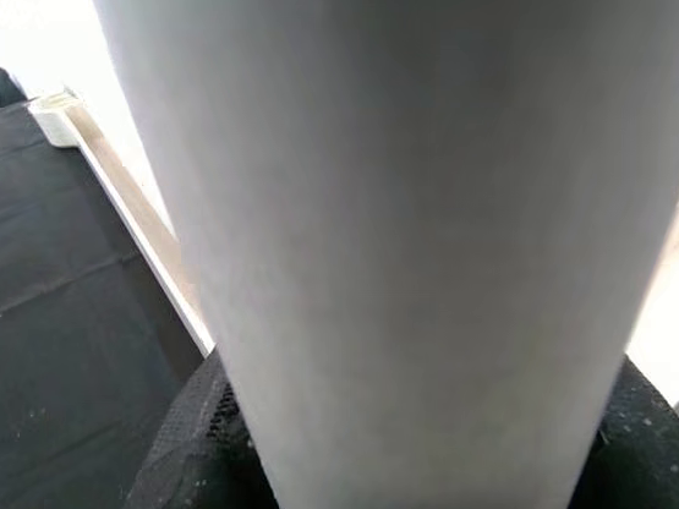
Prompt: What is the true 3D distance from the point at (652, 439) to the point at (362, 367)? (Unit: cm) Digits only.
Response: 3.9

Prompt: Determine whether the point at (623, 211) is positioned at a distance of less than 8.9 centimeters from the camera. Write 1 for yes and 0 for no.
Response: 1

Prompt: Estimate how far from the lens the point at (652, 439) is. (Unit: cm) Digits only.
Response: 6.1

